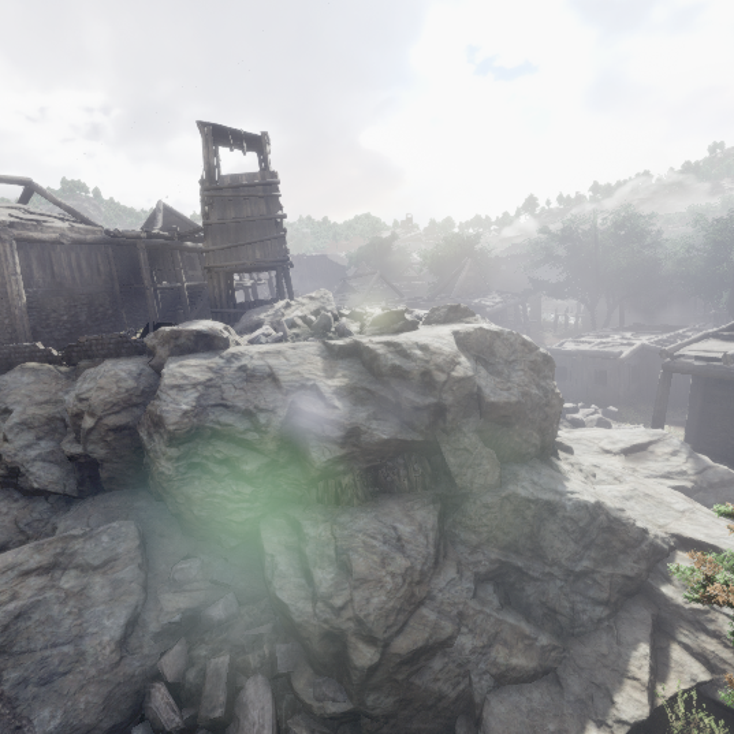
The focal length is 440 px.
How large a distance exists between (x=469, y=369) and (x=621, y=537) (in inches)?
190

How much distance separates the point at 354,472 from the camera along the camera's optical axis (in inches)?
392

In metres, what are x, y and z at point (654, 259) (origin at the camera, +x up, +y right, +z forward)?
(9.42, 24.80, 38.96)

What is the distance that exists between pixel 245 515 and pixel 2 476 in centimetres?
824

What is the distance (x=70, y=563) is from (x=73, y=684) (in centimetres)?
211

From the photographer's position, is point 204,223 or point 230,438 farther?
point 204,223

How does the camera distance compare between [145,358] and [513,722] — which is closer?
[513,722]

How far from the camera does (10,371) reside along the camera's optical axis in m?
15.0

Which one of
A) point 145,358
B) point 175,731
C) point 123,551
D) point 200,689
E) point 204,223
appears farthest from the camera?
point 204,223

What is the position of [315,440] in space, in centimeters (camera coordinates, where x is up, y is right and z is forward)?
(-166, -120, 993)

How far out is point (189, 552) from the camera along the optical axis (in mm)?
10145

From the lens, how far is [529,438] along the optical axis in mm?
11623

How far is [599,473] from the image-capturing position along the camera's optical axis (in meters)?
14.2

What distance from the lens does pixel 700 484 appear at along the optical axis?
14.7 meters

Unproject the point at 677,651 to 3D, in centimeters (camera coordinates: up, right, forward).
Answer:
(-536, 584, 875)

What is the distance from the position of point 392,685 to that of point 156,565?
5.71 meters

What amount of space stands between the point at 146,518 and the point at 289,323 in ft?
21.9

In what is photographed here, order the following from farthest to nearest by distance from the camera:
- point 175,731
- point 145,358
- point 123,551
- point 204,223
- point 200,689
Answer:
1. point 204,223
2. point 145,358
3. point 123,551
4. point 200,689
5. point 175,731

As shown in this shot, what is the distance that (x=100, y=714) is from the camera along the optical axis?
7675 millimetres

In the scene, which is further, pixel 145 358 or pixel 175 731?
pixel 145 358

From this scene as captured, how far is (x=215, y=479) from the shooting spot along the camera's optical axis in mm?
9843

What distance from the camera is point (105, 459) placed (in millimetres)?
11188

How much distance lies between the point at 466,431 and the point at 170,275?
72.9 ft
